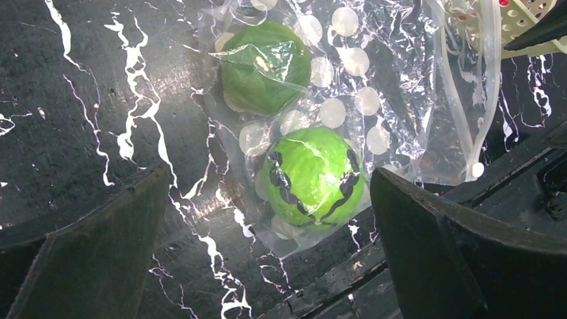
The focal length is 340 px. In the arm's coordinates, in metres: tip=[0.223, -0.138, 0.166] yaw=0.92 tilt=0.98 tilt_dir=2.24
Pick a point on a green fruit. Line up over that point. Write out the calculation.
Green fruit: at (266, 57)
Where the gripper would land: (206, 161)
Gap right in the picture ~ 0.031 m
Gap up in the picture ~ 0.078 m
Picture right, in the arm's axes = (cos(yaw), sin(yaw)) = (cos(0.92), sin(0.92)) = (0.606, 0.796)
Picture up, in the arm's axes = (-sin(yaw), cos(yaw)) = (-0.796, 0.606)
Move = gap right * picture right + gap up * picture up = 0.031 * (0.606, 0.796) + 0.078 * (-0.796, 0.606) = (-0.043, 0.072) m
New position = tip + move = (0.223, -0.138) + (-0.043, 0.072) = (0.180, -0.066) m
Length of the move = sqrt((-0.043)**2 + 0.072**2) = 0.084 m
Lined up before the move (within 0.02 m)? 0.084 >= 0.02, so no
